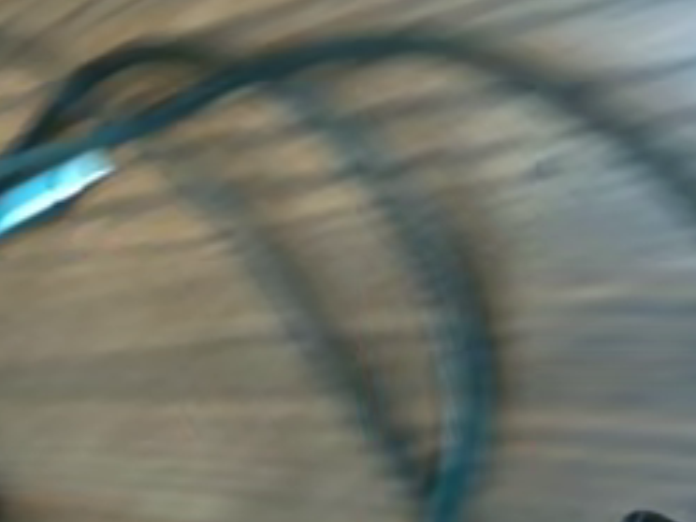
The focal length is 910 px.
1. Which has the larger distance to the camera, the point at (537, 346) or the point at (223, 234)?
point at (223, 234)
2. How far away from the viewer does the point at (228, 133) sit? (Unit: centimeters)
17.7
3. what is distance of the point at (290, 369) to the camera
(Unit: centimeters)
17.6
